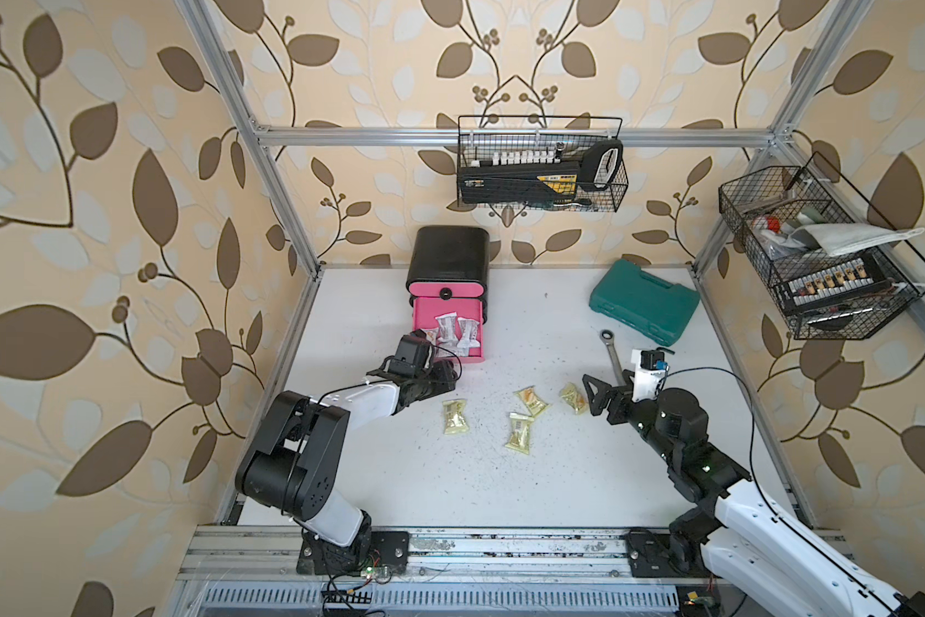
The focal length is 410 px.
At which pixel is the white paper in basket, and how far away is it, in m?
(841, 238), 0.638 m
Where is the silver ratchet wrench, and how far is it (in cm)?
(606, 336), 106.4 cm
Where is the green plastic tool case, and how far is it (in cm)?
(660, 307), 109.2 cm
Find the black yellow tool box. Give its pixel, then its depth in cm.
(538, 182), 84.0 cm
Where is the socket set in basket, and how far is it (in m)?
(864, 274), 0.659 m
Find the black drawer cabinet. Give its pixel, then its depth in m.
(455, 261), 1.013 m
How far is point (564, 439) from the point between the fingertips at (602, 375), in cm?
18.8
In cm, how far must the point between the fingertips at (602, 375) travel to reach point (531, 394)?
19.8
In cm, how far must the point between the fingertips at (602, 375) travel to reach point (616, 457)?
20.1
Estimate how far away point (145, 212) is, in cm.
65.3
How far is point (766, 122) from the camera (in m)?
0.913
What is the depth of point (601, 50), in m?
0.809
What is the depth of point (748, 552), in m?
0.594
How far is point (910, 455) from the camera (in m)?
0.657
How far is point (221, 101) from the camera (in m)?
0.860
